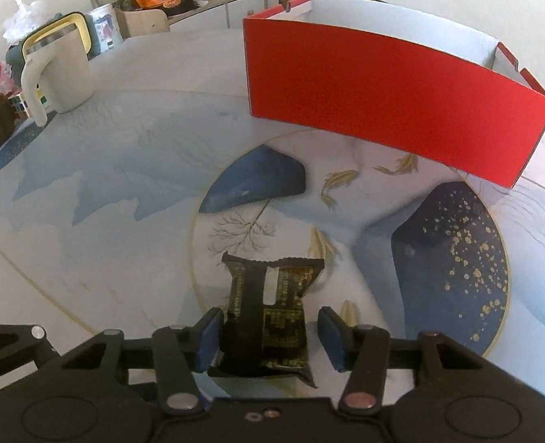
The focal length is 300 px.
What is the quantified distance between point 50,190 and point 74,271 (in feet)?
0.42

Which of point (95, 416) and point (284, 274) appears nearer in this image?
point (95, 416)

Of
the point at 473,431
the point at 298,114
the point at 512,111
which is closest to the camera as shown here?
the point at 473,431

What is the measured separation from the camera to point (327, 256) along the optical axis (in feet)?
0.64

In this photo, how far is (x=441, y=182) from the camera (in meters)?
0.24

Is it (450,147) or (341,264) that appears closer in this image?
(341,264)

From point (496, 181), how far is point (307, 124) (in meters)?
0.20

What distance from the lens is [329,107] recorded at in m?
0.26

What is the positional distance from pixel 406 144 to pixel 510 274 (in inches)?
5.86

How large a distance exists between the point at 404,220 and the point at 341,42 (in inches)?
5.87

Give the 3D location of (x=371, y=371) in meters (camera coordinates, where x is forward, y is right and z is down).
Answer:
(0.065, 0.025, 0.037)

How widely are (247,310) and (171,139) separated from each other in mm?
225

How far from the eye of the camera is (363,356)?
74 millimetres

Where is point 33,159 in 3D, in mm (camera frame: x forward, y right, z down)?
(305, -319, -90)

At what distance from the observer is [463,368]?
66mm

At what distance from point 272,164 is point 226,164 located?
39 millimetres

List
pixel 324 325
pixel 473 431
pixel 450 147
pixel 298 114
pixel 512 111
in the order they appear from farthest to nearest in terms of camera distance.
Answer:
1. pixel 298 114
2. pixel 450 147
3. pixel 512 111
4. pixel 324 325
5. pixel 473 431

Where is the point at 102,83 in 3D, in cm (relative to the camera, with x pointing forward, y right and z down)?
(43.8, -30.3, -25.5)

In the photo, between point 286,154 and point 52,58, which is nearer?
point 286,154

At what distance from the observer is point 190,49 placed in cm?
49.3

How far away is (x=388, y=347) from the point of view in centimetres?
7.8

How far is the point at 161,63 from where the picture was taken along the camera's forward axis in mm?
454

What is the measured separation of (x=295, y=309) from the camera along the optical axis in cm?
12.7
